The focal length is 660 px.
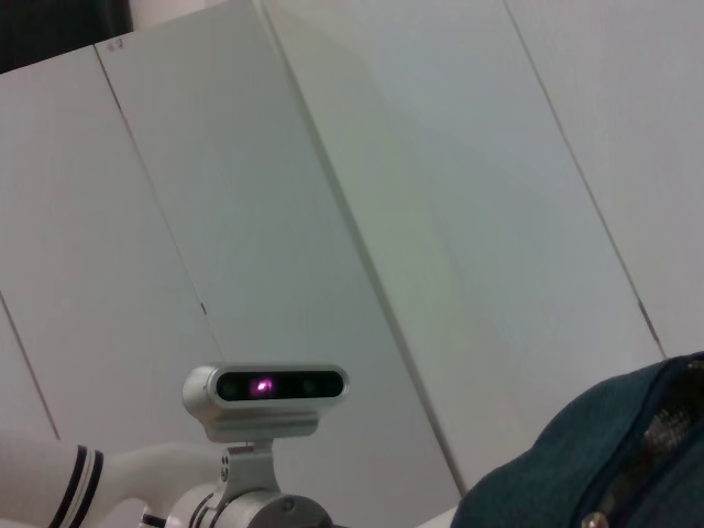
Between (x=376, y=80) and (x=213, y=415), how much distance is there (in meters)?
0.786

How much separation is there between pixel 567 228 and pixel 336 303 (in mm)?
799

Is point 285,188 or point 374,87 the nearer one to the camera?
point 374,87

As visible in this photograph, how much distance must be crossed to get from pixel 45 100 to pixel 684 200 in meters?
1.350

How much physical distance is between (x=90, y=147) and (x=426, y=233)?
0.809 metres

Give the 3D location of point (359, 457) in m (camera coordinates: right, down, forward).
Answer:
(0.000, 0.412, 1.450)

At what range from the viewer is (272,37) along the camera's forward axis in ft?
5.004

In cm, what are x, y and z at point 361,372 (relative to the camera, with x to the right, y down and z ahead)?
(0.5, 23.2, 146.9)

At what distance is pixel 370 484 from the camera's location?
1.446 metres

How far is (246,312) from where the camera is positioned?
4.792 feet

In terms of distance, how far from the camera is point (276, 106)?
151.4 centimetres

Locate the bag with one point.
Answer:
(616, 451)

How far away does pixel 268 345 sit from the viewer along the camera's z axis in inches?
57.38

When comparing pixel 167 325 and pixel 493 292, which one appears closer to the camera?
pixel 493 292

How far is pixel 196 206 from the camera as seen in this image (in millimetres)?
1475

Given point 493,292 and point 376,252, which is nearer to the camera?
point 493,292

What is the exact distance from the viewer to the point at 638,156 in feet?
1.988

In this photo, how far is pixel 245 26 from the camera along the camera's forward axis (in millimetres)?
1529
